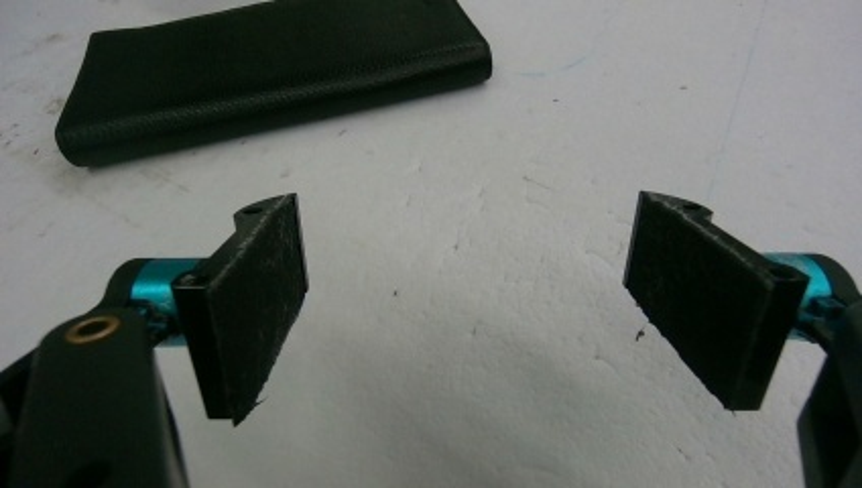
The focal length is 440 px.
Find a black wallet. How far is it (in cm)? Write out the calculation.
Location: (208, 78)
Edge pixels: (66, 105), (471, 24)
Apparent span = sqrt((471 - 66)**2 + (105 - 24)**2) = 413 px
Real span ~ 18.0 cm
Depth = focal length * real span / apparent span = 440 * 18.0 / 413 = 19.2 cm
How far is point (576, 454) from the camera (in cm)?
11.5
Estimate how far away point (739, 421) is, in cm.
11.7
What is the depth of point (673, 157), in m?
0.18
